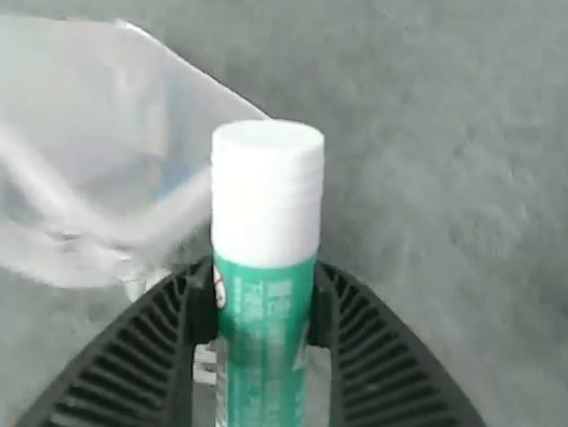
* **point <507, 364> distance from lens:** 28.3 centimetres
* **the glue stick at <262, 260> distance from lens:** 11.7 centimetres
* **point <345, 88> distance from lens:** 35.2 centimetres
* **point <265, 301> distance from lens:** 11.9 centimetres
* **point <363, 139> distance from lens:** 33.6 centimetres
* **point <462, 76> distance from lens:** 34.0 centimetres
